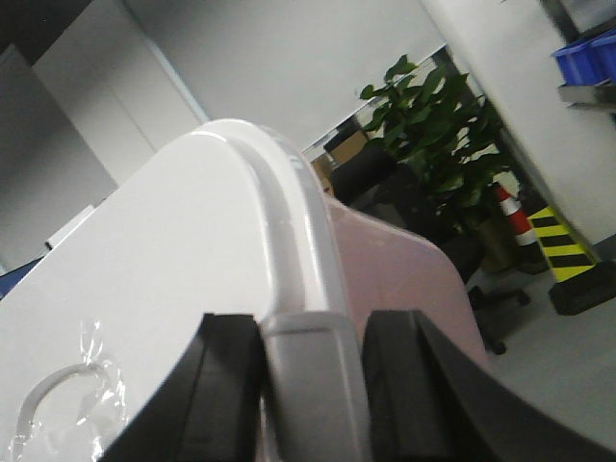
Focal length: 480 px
the flat lid at (144, 317) camera distance:
16.8 centimeters.
the spot at pixel (410, 299) observed depth:
19.0 centimeters.
the spot at pixel (245, 389) z distance from camera:
8.3 centimeters.
est. distance the flat lid at (144, 317) to the spot at pixel (114, 387):
2.8 centimeters.
